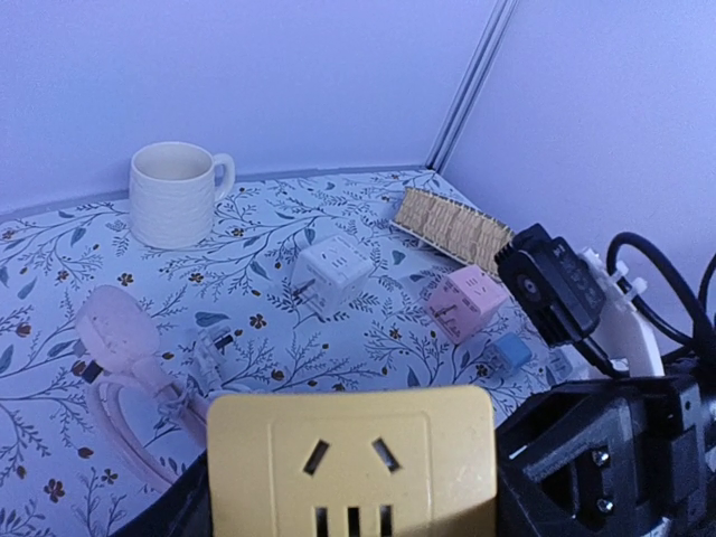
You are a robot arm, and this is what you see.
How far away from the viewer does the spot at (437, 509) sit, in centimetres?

6.4 centimetres

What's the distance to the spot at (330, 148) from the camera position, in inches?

24.5 inches

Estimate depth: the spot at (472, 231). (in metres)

0.589 metres

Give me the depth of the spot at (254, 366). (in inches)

12.4 inches

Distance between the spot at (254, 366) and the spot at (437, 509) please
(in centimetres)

27.5 centimetres

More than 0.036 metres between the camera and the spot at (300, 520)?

yes

